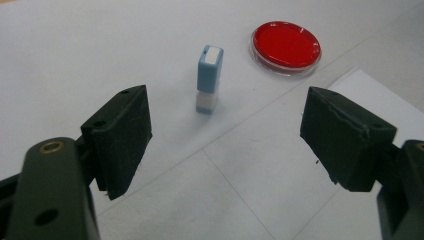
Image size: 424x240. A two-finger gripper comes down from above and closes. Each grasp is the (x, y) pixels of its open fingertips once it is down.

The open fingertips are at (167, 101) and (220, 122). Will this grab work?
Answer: No

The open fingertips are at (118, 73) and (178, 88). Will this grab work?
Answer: No

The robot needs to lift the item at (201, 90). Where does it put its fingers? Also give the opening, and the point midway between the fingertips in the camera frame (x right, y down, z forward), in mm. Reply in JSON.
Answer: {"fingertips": [[186, 78], [230, 89]], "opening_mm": 38, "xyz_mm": [-3, -30, 181]}

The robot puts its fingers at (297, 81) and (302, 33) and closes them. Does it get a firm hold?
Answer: Yes

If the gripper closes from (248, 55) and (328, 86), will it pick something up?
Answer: No

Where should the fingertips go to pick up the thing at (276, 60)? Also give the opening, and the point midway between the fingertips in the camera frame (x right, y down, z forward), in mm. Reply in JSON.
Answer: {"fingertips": [[247, 37], [321, 65]], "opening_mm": 90, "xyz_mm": [82, -80, 250]}

